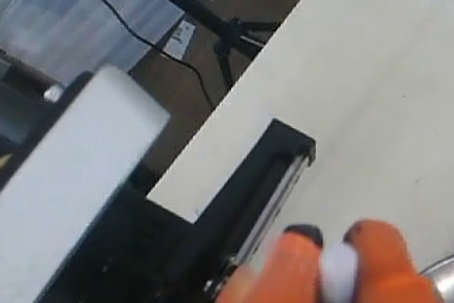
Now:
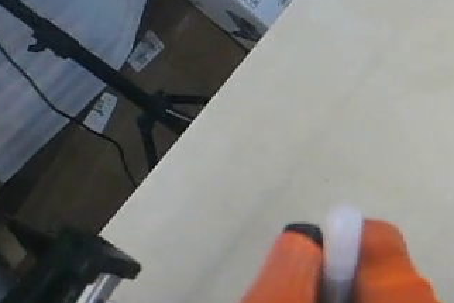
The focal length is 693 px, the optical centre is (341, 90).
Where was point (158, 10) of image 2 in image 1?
out of view
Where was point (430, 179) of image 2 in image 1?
out of view
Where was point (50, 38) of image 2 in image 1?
out of view
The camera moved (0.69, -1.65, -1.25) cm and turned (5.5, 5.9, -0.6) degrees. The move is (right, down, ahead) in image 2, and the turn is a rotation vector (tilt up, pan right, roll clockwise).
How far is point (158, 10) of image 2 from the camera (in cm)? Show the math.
Same point in image 1: out of view, so can't triangulate
Depth by eye ≈ 156.6 cm
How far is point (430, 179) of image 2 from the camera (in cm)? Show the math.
Same point in image 1: out of view, so can't triangulate
Depth by eye ≈ 53.5 cm
